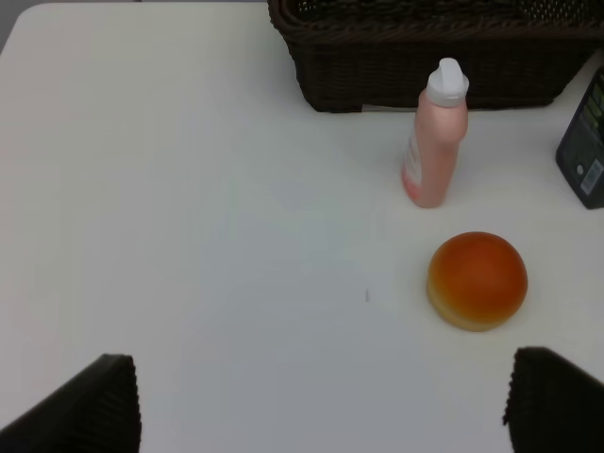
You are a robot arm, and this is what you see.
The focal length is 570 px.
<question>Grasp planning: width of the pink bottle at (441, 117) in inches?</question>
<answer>1.4 inches</answer>
